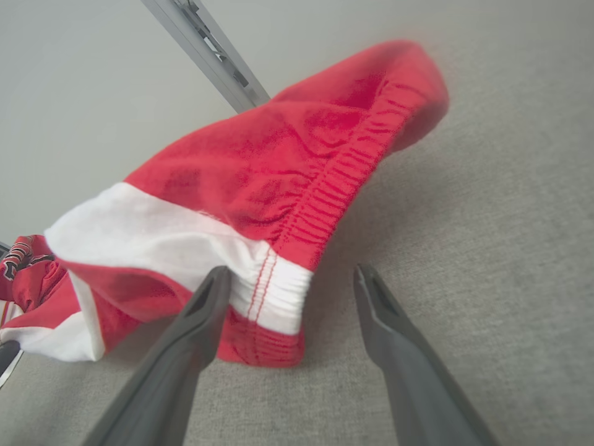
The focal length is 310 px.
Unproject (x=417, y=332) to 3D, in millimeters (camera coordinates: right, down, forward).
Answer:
(30, 27, 76)

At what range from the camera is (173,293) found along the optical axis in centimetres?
12.6

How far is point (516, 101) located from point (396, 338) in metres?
0.127

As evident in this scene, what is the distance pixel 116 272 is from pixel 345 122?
0.101m

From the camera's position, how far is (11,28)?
1.602 feet

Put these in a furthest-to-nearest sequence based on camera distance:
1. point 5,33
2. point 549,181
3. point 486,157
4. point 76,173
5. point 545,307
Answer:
point 76,173, point 5,33, point 486,157, point 549,181, point 545,307

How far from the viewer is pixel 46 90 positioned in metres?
0.574

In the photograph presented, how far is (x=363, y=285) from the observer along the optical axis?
0.093 m

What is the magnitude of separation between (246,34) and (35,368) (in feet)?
1.763

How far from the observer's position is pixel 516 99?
0.138 m

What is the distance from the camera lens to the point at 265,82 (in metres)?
0.571

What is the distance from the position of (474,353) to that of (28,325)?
24.3cm

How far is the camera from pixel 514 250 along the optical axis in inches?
3.84

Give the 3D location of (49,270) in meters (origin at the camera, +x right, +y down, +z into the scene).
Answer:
(-0.314, 0.060, 0.372)

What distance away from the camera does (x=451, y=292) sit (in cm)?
10.0

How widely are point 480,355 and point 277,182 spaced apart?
77 mm

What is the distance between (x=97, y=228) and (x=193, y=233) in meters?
0.042

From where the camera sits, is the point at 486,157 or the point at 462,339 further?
the point at 486,157

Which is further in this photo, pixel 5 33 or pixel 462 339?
pixel 5 33

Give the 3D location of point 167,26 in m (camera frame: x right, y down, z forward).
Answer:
(-0.218, -0.330, 0.500)

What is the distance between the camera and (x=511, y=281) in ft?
0.302

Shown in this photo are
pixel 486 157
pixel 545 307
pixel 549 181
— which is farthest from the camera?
pixel 486 157

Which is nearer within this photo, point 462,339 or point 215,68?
point 462,339
